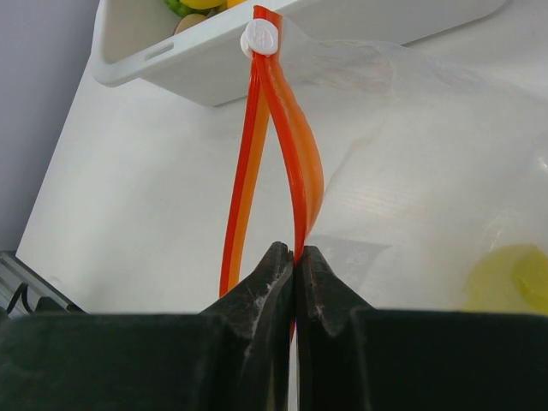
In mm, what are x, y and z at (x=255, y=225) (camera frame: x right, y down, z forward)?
(-20, 23, 426)

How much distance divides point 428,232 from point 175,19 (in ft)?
1.37

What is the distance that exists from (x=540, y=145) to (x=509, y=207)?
2.24 inches

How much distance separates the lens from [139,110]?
590 millimetres

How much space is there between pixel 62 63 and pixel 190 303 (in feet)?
1.77

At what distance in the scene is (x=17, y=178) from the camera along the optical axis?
0.71 metres

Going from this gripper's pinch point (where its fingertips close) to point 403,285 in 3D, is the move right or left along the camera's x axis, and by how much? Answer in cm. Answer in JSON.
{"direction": "right", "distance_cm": 10.8}

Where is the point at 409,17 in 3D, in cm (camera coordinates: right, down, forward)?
(12.0, -16.6, 31.6)

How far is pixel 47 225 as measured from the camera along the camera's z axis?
670 mm

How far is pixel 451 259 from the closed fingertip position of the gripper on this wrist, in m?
0.21

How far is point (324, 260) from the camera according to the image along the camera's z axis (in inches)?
4.57

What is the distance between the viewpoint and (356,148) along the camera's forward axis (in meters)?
0.38

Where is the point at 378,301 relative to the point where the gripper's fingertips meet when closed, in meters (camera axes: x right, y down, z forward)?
(0.088, 0.071, 0.184)

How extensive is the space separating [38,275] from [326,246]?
0.54 m

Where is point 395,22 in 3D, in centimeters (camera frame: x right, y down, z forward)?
(10.9, -16.4, 32.2)

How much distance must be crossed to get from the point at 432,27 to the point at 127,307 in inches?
19.59

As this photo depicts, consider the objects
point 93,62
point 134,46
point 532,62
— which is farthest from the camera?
point 134,46

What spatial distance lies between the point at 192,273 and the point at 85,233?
244 mm

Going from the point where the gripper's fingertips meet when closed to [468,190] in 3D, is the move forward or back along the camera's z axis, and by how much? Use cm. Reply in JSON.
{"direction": "forward", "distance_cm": 16.0}

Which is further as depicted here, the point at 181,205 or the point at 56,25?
the point at 56,25

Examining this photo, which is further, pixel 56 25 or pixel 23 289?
pixel 56 25

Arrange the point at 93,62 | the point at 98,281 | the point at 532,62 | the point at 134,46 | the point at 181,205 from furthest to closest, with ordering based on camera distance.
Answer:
the point at 98,281, the point at 181,205, the point at 134,46, the point at 93,62, the point at 532,62

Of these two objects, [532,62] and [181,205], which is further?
[181,205]

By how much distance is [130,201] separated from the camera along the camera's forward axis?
55.8 centimetres

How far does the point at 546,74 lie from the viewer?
29.2cm

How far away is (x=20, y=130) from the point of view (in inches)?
27.12

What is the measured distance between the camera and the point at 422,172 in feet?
1.09
